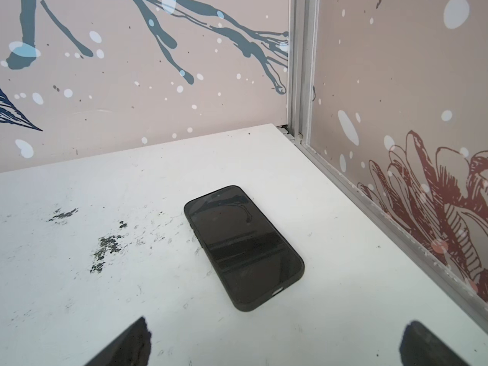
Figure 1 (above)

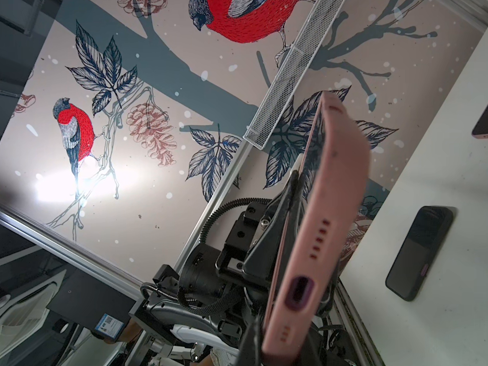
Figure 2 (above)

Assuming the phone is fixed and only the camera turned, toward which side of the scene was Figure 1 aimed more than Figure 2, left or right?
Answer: Right
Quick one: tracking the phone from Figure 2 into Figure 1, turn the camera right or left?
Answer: Left
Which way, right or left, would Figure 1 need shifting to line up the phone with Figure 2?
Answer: Right
